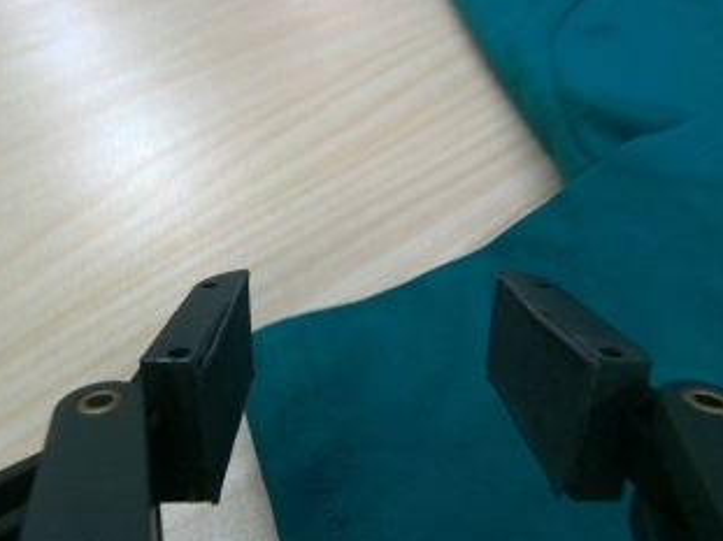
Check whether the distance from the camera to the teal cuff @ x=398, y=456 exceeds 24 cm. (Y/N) N
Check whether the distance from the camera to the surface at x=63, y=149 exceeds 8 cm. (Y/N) Y
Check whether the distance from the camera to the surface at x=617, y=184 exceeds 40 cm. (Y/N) N
